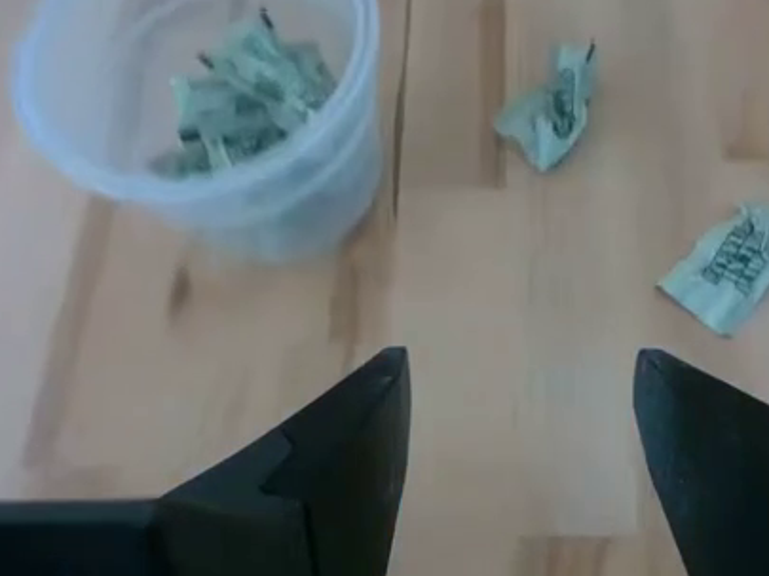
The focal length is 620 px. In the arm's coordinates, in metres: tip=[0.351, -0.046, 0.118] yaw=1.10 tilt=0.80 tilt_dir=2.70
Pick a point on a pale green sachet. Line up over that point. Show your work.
Pale green sachet: pixel (718, 282)
Where the gripper would land: (507, 465)
Gap right in the image ~ 0.078 m
Gap up in the image ~ 0.062 m
Image right, in the arm's axes = (cos(yaw), sin(yaw)) = (cos(1.10), sin(1.10)) = (0.454, 0.891)
Image up, in the arm's axes = (-sin(yaw), cos(yaw)) = (-0.891, 0.454)
Move = gap right * image right + gap up * image up = 0.078 * (0.454, 0.891) + 0.062 * (-0.891, 0.454) = (-0.020, 0.098) m
Goal = tip + move = (0.351, -0.046) + (-0.020, 0.098) = (0.331, 0.052) m
Length of the move = sqrt((-0.020)**2 + 0.098**2) = 0.100 m
Lined up before moving (within 0.02 m)? 0.100 >= 0.02, so no
